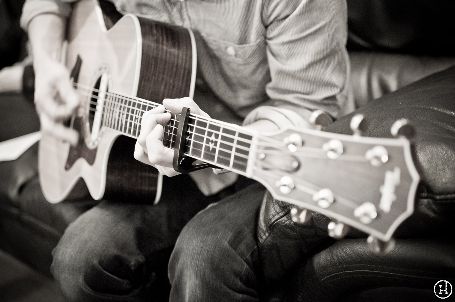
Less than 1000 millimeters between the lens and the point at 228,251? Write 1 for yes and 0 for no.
1
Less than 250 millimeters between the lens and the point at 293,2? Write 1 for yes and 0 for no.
0
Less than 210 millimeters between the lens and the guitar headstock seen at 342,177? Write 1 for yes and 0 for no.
0
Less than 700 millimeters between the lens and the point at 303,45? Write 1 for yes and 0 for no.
1
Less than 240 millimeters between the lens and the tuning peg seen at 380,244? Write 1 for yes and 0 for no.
0
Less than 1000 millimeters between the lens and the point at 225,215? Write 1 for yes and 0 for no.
1
